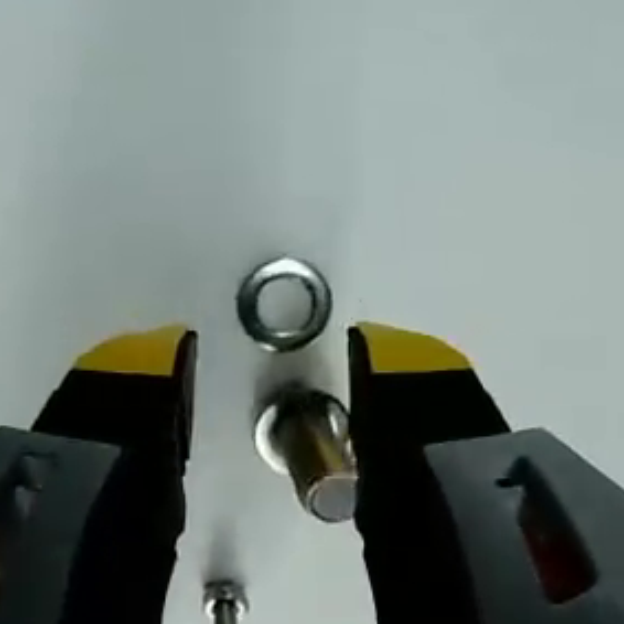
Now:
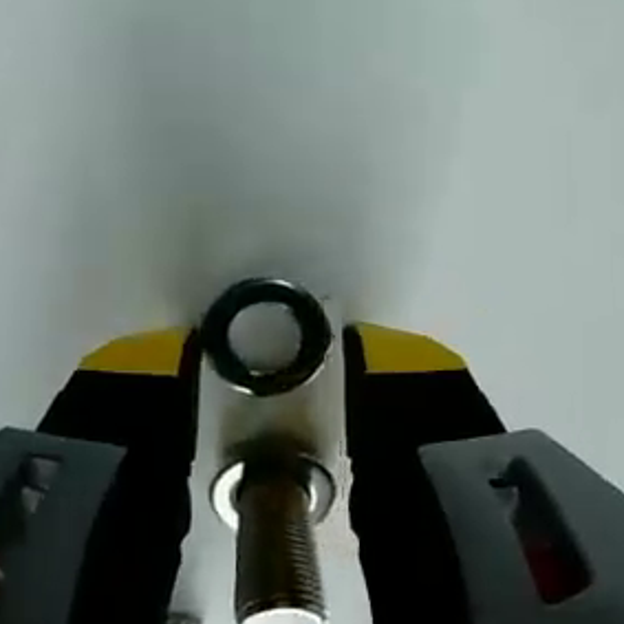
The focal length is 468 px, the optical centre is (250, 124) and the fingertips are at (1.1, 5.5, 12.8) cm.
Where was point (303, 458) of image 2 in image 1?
[323, 395]
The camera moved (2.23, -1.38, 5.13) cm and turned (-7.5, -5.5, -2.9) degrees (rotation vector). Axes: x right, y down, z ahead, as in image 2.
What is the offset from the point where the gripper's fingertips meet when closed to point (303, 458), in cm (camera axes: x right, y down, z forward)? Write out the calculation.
Same point in image 1: (323, 395)
Lens distortion: too large to triangulate
Estimated depth ≈ 10.7 cm
Right of the camera ≈ 1.5 cm
Down from the camera ≈ 9.4 cm
From the fingertips = (right, down, depth) − fingertips = (1.5, 9.4, 10.7) − (1.1, 5.5, 12.8) = (0.4, 3.9, -2.1) cm
Would closing now pinch that exact spot? no
